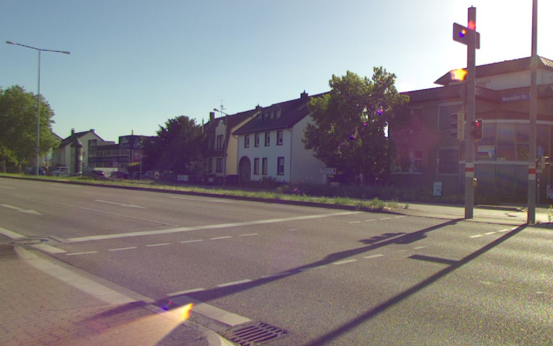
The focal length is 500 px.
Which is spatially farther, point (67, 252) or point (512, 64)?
point (512, 64)

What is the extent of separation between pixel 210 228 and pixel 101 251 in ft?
10.9

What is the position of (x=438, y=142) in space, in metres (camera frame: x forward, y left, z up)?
(43.33, -14.49, 2.63)

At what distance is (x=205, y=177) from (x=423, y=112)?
2843 cm

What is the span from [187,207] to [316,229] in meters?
6.89

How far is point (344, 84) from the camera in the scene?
4324 centimetres

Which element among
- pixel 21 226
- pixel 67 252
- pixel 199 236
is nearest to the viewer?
pixel 67 252

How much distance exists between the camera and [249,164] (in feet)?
203

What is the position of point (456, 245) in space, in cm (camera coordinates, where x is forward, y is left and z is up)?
(904, -335, -131)

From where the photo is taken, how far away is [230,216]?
14488 millimetres

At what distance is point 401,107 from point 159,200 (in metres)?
28.7

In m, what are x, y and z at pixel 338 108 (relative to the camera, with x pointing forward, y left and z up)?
(42.28, -5.35, 5.33)

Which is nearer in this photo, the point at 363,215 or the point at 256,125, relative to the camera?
the point at 363,215

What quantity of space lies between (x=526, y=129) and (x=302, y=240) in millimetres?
34754

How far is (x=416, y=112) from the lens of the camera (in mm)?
45556

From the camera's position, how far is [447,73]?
167 ft

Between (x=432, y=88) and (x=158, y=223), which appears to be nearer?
(x=158, y=223)

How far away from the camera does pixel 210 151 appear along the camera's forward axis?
2824 inches

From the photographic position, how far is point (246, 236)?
34.4 feet

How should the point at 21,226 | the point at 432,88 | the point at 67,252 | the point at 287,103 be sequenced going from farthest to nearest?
the point at 287,103 → the point at 432,88 → the point at 21,226 → the point at 67,252

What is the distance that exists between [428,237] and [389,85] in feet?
113

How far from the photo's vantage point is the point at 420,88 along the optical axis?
46.0 meters

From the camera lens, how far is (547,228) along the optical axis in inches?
449
